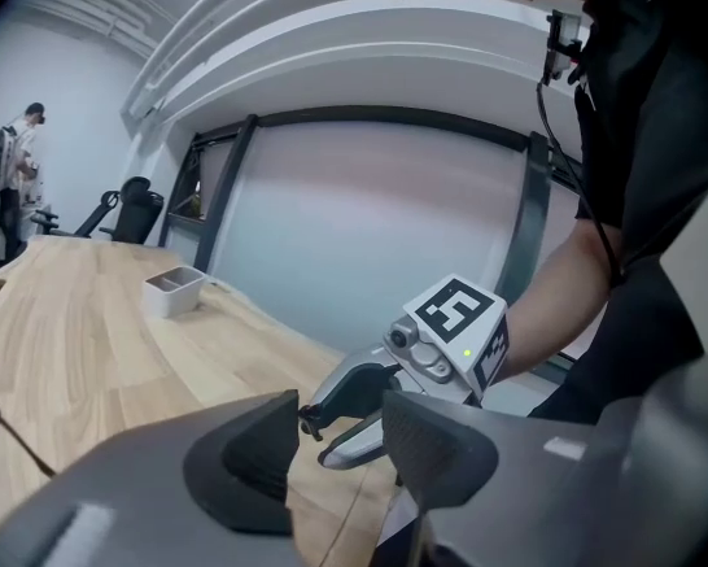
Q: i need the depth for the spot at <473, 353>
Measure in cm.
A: Approximately 11.9 cm.
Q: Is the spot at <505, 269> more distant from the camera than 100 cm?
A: No.
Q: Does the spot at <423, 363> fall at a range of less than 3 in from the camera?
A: No.
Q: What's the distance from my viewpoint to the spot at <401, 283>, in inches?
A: Approximately 33.9 in.
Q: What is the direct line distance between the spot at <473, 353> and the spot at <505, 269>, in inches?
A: Approximately 29.1 in.
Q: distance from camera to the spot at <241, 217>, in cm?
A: Approximately 119.9 cm.
